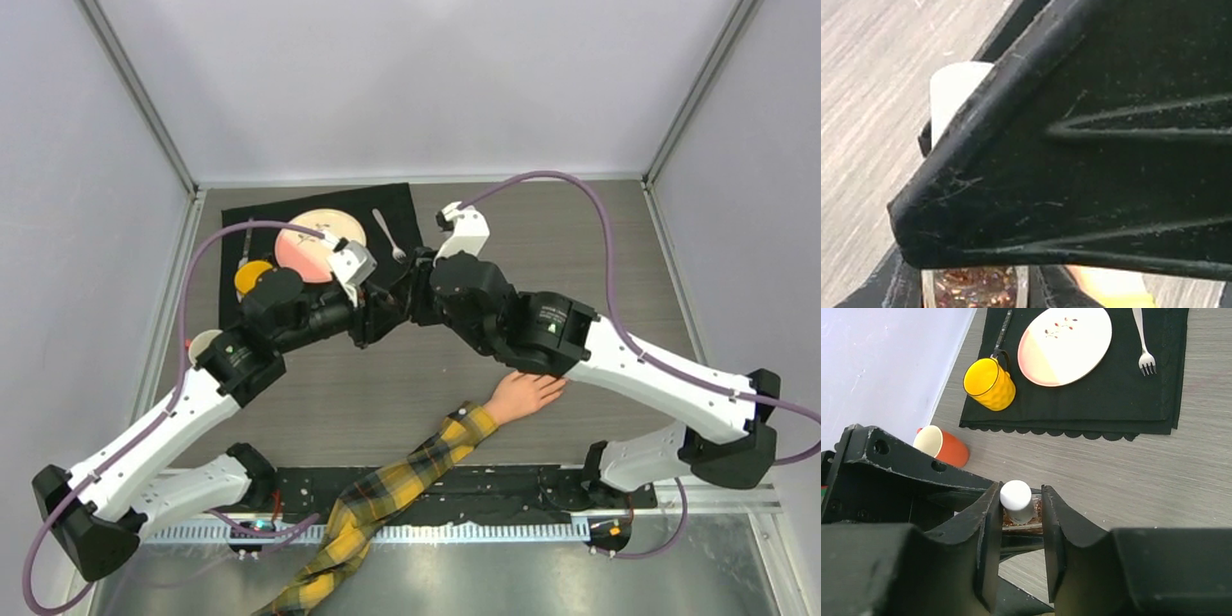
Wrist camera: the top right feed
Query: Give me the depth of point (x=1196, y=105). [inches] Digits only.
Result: 3.2
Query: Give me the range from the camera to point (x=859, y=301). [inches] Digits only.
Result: 3.9
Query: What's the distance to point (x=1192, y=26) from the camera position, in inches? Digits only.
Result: 3.0
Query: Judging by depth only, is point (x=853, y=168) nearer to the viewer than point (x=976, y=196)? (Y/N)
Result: N.
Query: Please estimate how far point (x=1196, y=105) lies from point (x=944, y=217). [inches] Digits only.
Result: 1.7
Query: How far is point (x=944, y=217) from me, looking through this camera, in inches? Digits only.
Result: 3.7
